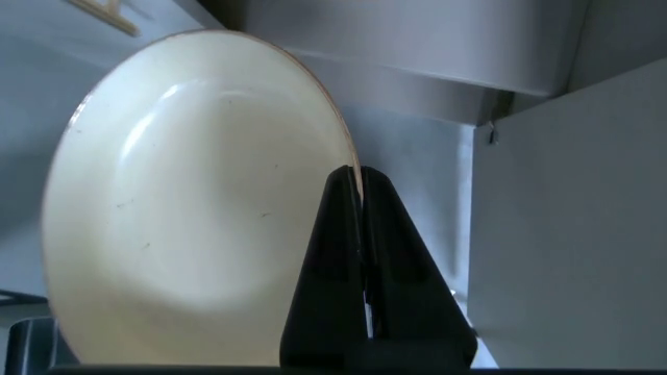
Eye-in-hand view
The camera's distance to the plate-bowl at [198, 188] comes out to 0.168 m.
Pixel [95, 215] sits 0.161 m from the camera.
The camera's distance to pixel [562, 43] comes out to 0.376 m.
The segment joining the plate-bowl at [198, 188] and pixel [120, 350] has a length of 0.078 m.
